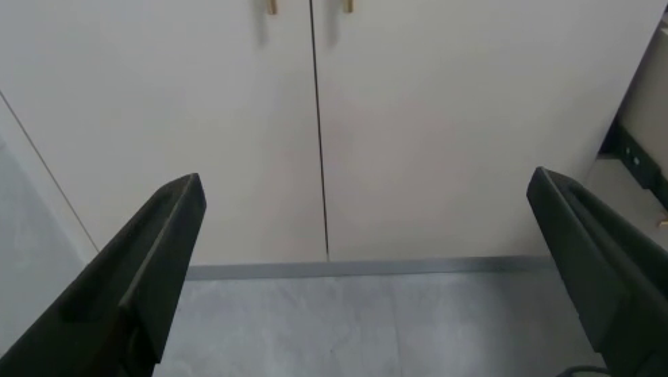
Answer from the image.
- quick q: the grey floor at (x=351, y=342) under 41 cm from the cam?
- no
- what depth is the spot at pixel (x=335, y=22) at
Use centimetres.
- About 50.0 cm from the camera.
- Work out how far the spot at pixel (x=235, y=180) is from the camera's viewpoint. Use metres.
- 0.651 m, roughly.
